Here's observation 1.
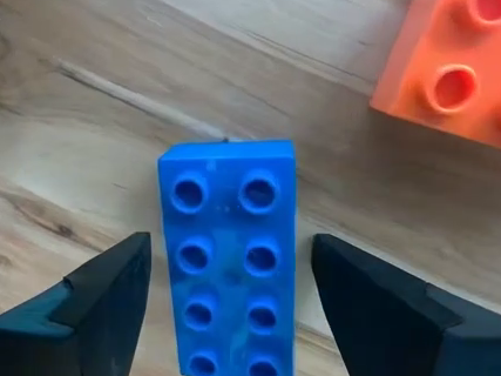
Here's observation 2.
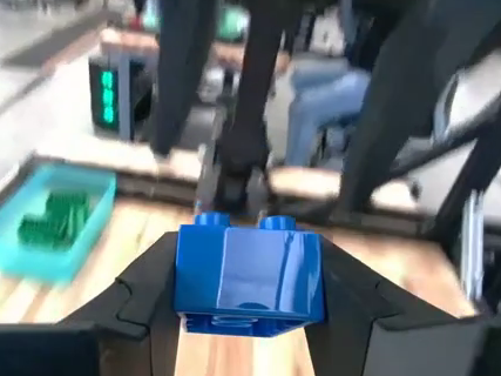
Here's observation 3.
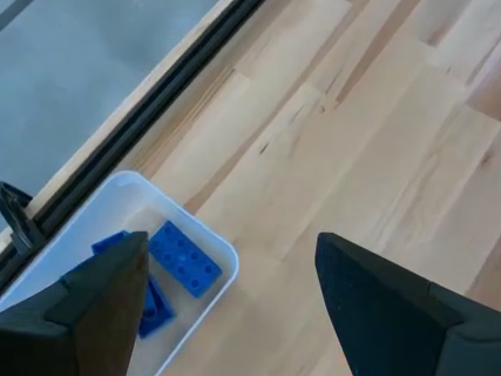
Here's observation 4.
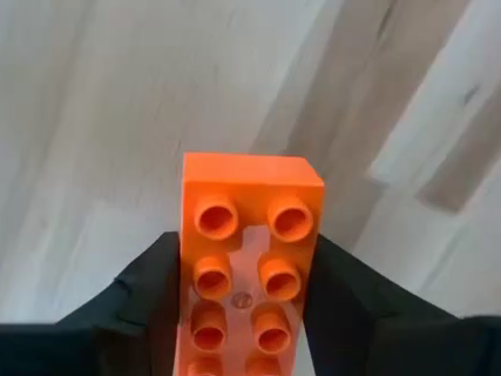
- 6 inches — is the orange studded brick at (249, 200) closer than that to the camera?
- yes
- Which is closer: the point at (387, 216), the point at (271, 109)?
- the point at (271, 109)
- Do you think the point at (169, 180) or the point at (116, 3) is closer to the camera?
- the point at (116, 3)
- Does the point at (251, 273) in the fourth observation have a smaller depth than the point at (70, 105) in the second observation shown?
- yes
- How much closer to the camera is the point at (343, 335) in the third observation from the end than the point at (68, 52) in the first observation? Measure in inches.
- 1.2 inches
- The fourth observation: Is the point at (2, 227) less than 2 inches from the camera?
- no
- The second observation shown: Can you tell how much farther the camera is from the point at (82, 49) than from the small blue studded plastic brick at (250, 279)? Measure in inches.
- 154.3 inches
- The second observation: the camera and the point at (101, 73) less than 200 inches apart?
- yes
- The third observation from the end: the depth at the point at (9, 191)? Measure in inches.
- 23.2 inches
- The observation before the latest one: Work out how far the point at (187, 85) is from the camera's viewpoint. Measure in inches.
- 15.9 inches
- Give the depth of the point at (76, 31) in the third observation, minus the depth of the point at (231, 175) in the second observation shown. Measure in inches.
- 33.8 inches
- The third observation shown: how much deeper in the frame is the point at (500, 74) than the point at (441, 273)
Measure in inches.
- 2.6 inches
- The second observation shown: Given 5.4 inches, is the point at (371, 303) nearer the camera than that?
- yes
